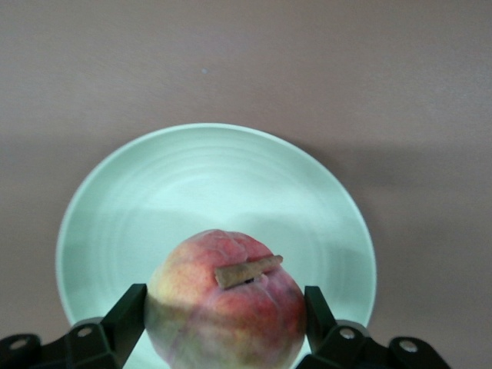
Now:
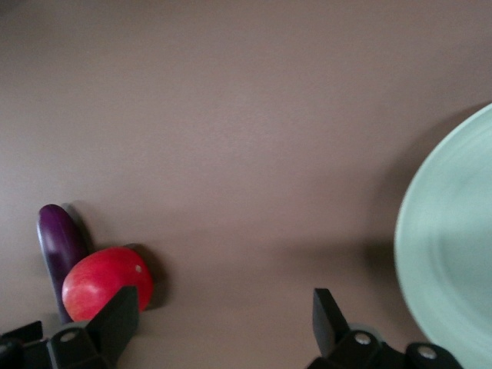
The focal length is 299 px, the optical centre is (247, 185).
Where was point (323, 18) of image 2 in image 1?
out of view
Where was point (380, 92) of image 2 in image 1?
[86, 91]
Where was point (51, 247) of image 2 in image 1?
out of view
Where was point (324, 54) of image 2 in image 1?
[31, 29]
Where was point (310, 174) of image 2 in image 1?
[10, 163]
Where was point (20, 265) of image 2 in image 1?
out of view
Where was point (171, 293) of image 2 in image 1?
out of view
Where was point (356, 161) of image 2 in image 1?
[57, 160]
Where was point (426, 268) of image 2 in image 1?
[105, 278]
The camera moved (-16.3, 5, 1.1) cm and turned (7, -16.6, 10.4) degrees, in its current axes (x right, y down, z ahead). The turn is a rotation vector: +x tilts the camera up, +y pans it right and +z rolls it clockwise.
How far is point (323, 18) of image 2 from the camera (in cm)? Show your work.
Match in image 1: out of view, so can't triangulate
Depth by eye ≈ 24.1 cm
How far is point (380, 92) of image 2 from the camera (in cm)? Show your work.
Match in image 1: (86, 91)
Lens distortion: small
Corrected for the turn = (86, 91) rotated by (-7, 16.6, -10.4) degrees = (178, 157)
Disparity in x = 178 − 380 = -202 px
Pixels from centre = 178 − 247 = -69 px
Depth = (focal length × move right − pixels from centre × move ahead) / disparity = (299 × (-16.3) − (-69) × 1.1) / (-202) = (-4873.7 − (-75.9)) / (-202) = -4797.8 / (-202) = 23.8 cm
